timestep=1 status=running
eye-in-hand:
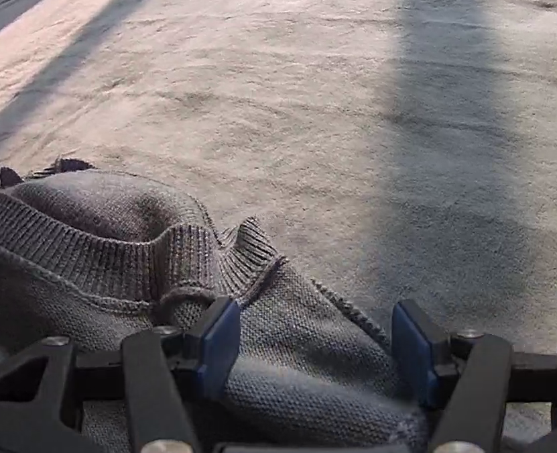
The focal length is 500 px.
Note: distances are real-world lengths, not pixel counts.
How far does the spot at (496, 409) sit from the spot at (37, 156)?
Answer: Approx. 0.320 meters
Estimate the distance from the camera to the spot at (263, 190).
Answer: Approx. 0.234 meters
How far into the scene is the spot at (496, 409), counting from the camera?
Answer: Approx. 0.065 meters
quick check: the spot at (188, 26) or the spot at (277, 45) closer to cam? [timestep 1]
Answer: The spot at (277, 45)
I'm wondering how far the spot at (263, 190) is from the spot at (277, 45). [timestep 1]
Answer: Approx. 0.148 meters
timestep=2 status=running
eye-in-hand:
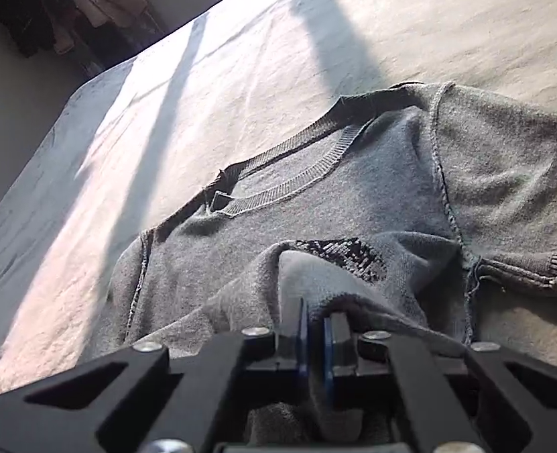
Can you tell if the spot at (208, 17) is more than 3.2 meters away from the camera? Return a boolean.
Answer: False
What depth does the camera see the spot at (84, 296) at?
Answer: Approx. 0.570 meters
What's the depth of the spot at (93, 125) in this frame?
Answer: Approx. 1.267 meters
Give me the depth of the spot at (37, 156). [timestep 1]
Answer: Approx. 0.308 meters
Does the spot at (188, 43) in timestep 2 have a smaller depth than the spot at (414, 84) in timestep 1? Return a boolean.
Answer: False
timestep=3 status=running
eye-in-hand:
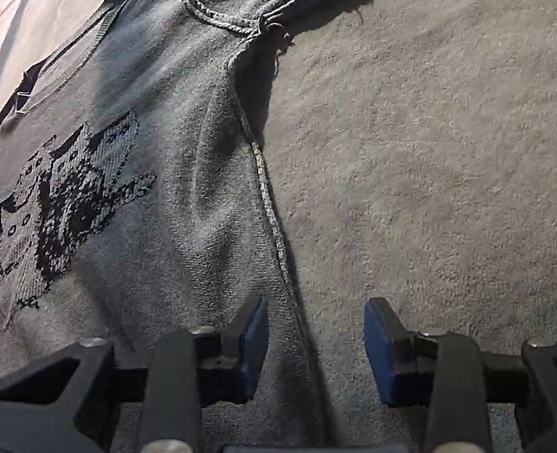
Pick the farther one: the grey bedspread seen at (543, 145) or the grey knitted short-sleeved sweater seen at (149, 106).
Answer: The grey knitted short-sleeved sweater
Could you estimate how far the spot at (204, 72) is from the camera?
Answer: Approx. 0.295 meters
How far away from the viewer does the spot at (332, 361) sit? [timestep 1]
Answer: Approx. 0.130 meters
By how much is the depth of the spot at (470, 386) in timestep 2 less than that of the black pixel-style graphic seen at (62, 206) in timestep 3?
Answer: 0.252 meters
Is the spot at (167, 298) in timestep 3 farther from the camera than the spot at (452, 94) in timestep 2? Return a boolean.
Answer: False
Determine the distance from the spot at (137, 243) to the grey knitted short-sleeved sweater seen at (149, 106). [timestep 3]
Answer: Approx. 0.110 meters
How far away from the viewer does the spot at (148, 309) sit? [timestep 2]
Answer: Approx. 0.451 meters
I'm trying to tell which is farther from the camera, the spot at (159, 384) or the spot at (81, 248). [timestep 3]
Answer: The spot at (81, 248)
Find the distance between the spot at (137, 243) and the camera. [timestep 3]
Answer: Approx. 0.253 meters
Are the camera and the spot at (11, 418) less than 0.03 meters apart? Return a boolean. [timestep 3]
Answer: False
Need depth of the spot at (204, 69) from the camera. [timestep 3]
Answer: Approx. 0.296 meters
